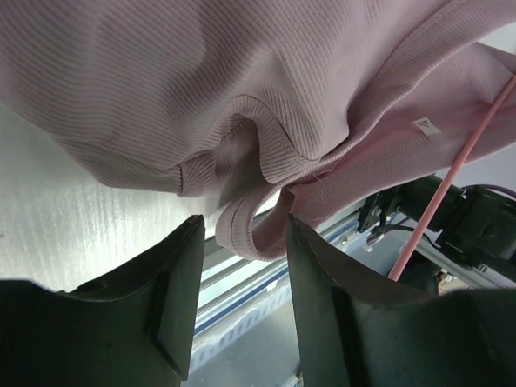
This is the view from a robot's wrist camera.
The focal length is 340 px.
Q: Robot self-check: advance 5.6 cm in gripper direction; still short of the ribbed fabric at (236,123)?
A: no
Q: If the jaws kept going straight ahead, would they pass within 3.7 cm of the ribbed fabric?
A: yes
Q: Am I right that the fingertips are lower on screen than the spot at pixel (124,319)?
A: no
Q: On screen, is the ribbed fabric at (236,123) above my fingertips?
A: yes
